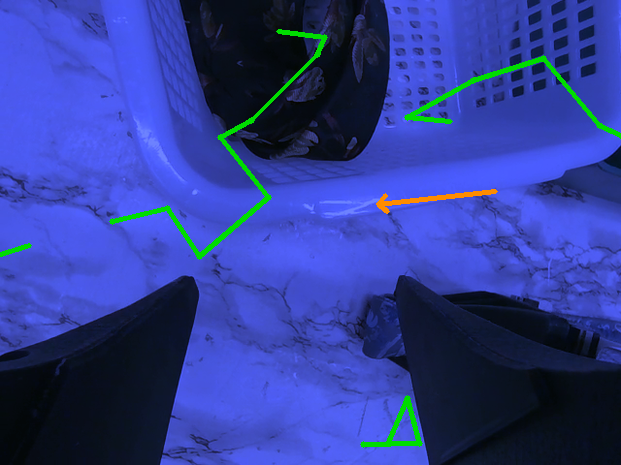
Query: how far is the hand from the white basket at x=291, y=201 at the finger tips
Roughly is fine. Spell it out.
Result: thirty-three millimetres
